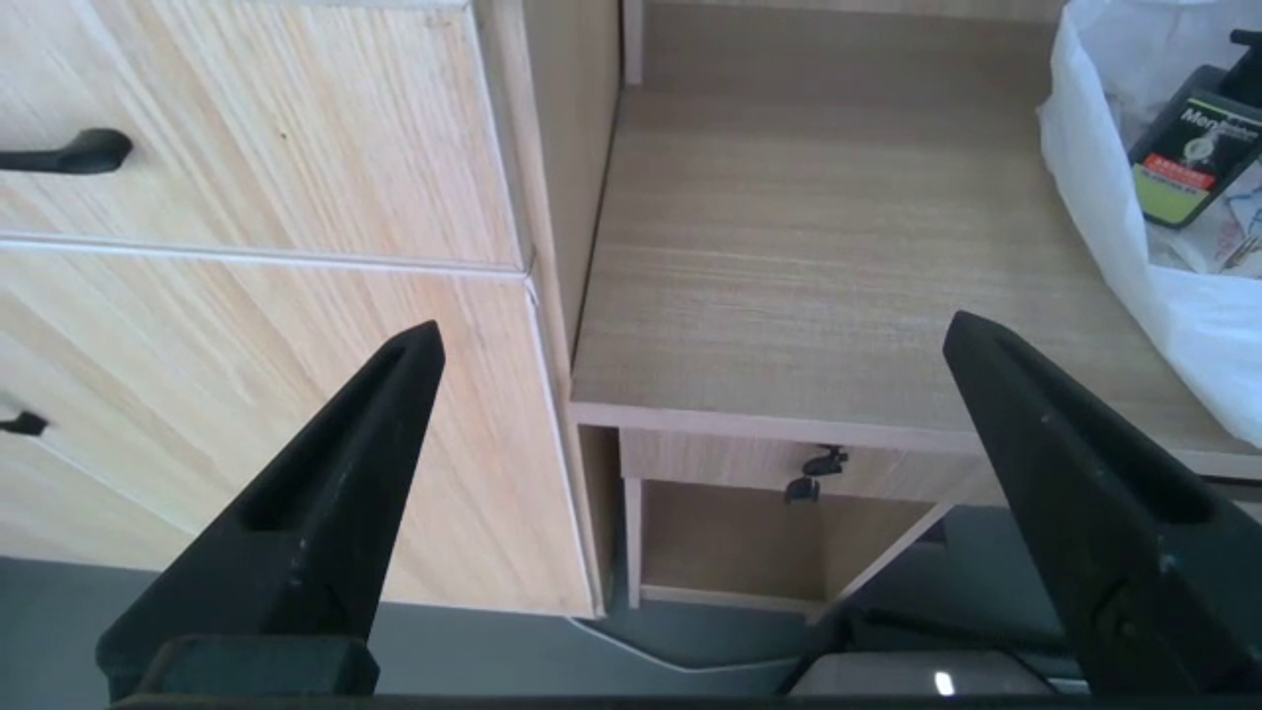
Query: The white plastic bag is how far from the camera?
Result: 51.4 cm.
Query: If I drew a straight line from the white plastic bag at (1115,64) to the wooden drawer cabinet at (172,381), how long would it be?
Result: 74.7 cm.
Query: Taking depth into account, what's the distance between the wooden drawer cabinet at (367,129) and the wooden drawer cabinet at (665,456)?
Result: 32.0 cm.
